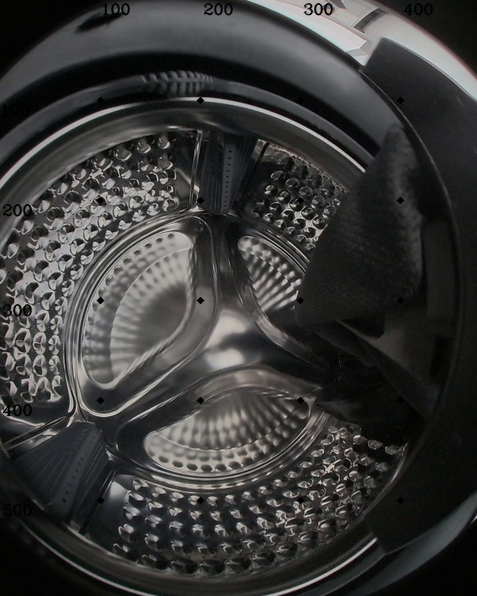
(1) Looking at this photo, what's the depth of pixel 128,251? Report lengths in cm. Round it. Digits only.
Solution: 25
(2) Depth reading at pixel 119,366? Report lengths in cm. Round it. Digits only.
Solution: 19
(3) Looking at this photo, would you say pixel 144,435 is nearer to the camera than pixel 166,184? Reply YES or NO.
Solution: YES.
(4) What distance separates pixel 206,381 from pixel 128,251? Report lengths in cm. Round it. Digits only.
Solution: 26
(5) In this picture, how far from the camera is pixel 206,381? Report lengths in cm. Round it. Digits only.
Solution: 20
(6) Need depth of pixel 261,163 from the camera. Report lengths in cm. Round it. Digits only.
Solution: 21
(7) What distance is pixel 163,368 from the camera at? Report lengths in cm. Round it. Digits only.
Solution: 20
